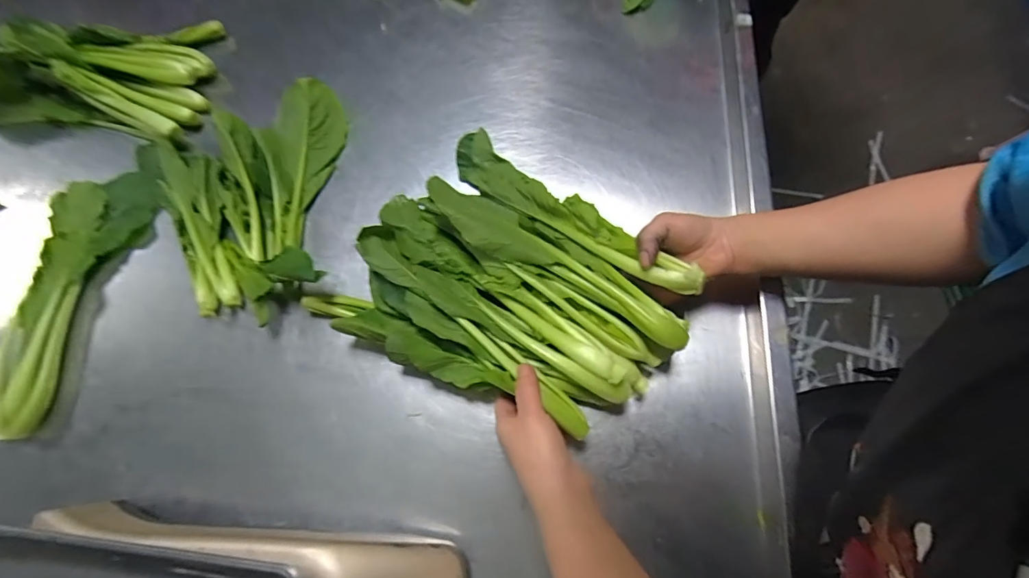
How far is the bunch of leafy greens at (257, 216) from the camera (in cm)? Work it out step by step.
Edges: (212, 109), (279, 297)
Physical span ≈ 21.9 cm
Span in the image = sqrt((279 - 212)^2 + (297 - 109)^2) = 200 px
Focal length ≈ 440 px
Distance from the camera = focal length * physical span / span in the image = 440 * 21.9 / 200 = 48.2 cm
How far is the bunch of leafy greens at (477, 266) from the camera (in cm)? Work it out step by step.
Edges: (378, 212), (647, 385)
Physical span ≈ 31.1 cm
Span in the image = sqrt((647 - 378)^2 + (385 - 212)^2) = 320 px
Distance from the camera = focal length * physical span / span in the image = 440 * 31.1 / 320 = 42.8 cm
